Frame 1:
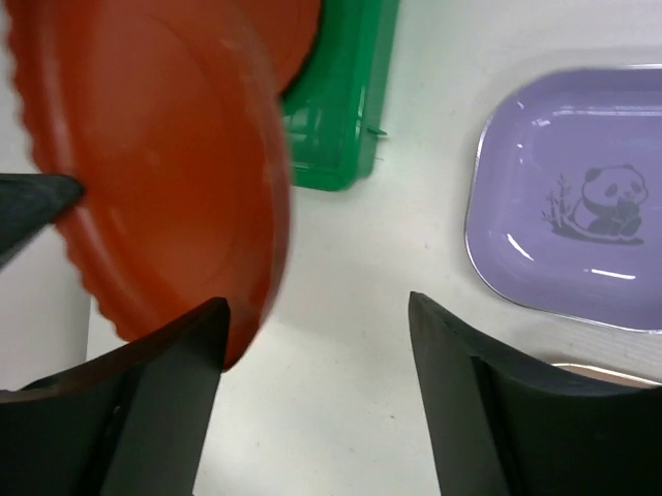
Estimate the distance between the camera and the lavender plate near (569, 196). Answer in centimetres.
26 cm
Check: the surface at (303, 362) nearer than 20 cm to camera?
No
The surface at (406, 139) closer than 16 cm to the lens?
No
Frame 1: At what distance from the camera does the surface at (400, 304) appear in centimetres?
33 cm
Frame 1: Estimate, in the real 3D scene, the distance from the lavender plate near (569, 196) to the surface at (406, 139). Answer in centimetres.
12 cm
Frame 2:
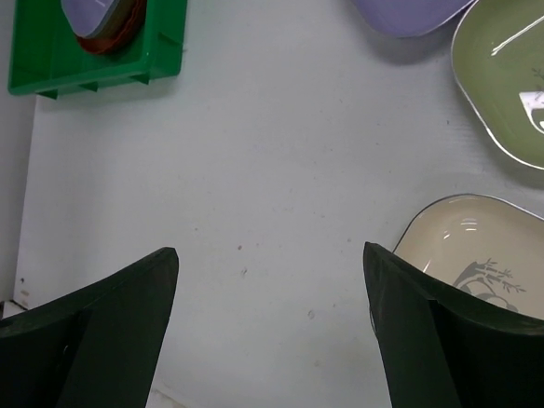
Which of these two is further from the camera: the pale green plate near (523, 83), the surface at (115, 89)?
The surface at (115, 89)
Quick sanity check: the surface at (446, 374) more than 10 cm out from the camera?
No
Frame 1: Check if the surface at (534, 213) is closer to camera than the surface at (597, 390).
No
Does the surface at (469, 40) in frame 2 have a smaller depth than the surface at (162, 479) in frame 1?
No
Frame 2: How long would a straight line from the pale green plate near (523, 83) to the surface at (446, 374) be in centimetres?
27 cm
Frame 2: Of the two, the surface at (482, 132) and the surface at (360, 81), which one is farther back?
The surface at (360, 81)
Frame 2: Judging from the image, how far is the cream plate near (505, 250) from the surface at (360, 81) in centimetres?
19 cm
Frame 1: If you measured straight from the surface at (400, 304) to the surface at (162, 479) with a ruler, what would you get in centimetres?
26 cm
